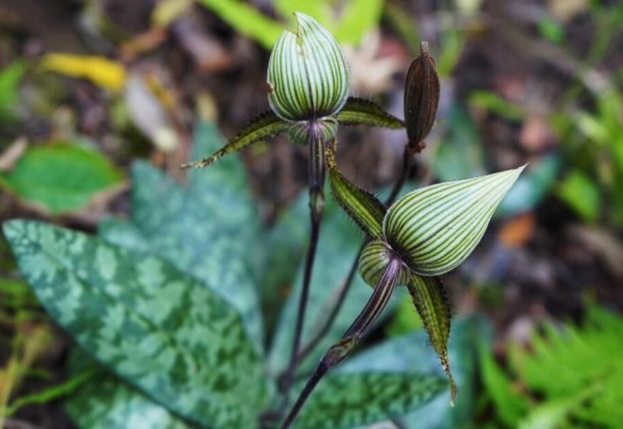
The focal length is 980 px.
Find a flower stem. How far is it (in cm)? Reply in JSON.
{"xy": [313, 244], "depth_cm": 40.9}
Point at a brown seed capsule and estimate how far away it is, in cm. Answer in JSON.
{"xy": [421, 97], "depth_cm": 37.2}
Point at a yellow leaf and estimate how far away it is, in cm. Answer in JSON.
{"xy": [87, 69], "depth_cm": 65.6}
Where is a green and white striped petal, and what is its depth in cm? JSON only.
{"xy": [444, 221], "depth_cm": 34.2}
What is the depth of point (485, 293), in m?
0.648
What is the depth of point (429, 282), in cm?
36.3
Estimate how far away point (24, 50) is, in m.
0.662
